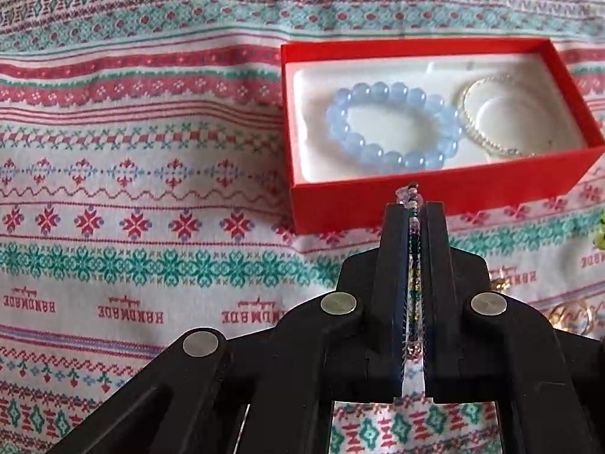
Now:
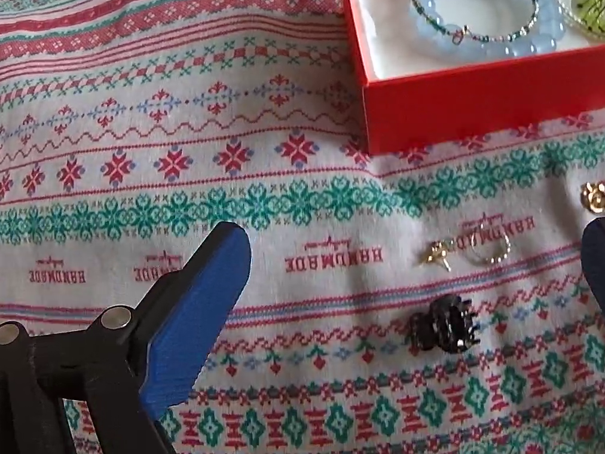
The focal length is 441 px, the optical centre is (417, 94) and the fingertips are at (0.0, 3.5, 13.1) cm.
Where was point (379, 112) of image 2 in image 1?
[303, 205]
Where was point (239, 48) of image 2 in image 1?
[194, 131]
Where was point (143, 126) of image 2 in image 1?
[111, 189]
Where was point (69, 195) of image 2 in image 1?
[46, 239]
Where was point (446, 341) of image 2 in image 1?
[346, 388]
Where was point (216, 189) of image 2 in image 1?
[170, 250]
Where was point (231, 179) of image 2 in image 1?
[182, 244]
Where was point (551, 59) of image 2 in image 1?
[452, 172]
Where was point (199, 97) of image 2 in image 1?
[159, 170]
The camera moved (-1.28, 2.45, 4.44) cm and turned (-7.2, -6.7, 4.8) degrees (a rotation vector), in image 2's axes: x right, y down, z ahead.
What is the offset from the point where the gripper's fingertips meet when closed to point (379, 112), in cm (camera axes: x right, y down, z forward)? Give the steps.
In image 1: (303, 205)
Lens distortion: too large to triangulate
Depth ≈ 17.6 cm
Right of the camera = (x - centre x) · depth / focal length = (379 - 417) · 17.6 / 441 = -1.5 cm
Down from the camera = (y - centre y) · depth / focal length = (112 - 94) · 17.6 / 441 = 0.7 cm
From the fingertips = (right, down, depth) - fingertips = (-1.5, 0.7, 17.6) - (0.0, 3.5, 13.1) = (-1.5, -2.8, 4.5) cm
If I closed now, would that point be between the fingertips? no
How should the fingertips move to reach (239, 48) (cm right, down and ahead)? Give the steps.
In image 1: (194, 131)
Lens distortion: too large to triangulate
Depth ≈ 21.4 cm
Right of the camera ≈ -9.2 cm
Down from the camera ≈ -2.4 cm
From the fingertips = (right, down, depth) - fingertips = (-9.2, -2.4, 21.4) - (0.0, 3.5, 13.1) = (-9.2, -5.9, 8.3) cm
If I closed now, would that point be between the fingertips? no
